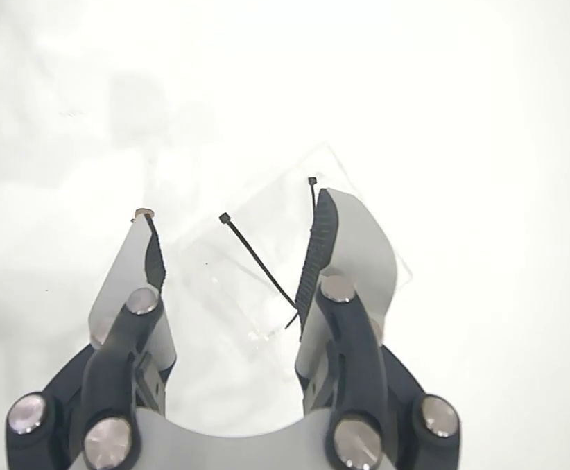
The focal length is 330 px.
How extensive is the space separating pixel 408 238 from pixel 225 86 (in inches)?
6.35

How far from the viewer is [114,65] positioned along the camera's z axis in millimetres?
173

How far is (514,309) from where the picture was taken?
0.287 m

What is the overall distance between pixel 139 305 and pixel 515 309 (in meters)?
0.301

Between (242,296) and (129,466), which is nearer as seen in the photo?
(129,466)

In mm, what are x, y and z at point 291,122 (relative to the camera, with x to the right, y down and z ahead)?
(4, -69, 208)

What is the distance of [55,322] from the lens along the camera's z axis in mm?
190

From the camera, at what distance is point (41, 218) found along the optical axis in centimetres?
17.7

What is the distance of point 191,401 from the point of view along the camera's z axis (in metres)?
0.224

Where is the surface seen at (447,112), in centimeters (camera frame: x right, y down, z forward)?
(11.4, -8.4, 23.8)

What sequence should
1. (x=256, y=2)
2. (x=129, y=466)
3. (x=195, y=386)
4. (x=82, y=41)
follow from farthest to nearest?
(x=195, y=386) > (x=256, y=2) > (x=82, y=41) > (x=129, y=466)

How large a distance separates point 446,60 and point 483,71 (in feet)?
0.107

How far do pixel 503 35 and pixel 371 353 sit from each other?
0.895ft

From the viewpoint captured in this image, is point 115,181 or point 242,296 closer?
point 115,181

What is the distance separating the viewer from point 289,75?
0.664ft

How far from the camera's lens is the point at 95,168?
181mm

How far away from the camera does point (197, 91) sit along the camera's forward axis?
0.189 m

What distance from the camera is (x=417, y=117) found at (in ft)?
0.763

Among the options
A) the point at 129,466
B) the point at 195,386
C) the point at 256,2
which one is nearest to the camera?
the point at 129,466

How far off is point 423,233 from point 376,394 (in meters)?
0.198

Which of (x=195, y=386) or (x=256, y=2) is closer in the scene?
(x=256, y=2)

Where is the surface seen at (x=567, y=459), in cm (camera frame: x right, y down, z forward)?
(26.6, 21.2, 34.1)
